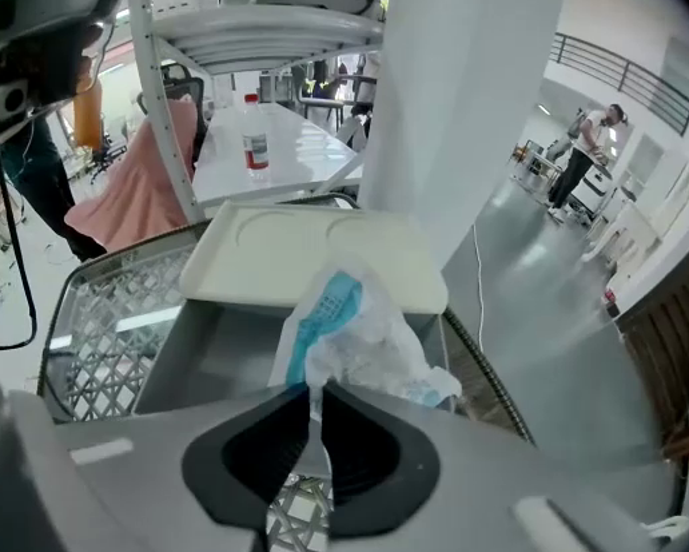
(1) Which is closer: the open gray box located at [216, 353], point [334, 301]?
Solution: Point [334, 301]
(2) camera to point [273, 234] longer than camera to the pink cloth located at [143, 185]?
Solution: No
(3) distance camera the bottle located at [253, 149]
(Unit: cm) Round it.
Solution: 46 centimeters
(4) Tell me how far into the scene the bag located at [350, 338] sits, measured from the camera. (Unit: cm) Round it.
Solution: 11 centimeters
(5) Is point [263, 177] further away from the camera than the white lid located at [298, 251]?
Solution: Yes
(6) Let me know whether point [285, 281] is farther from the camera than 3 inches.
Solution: Yes
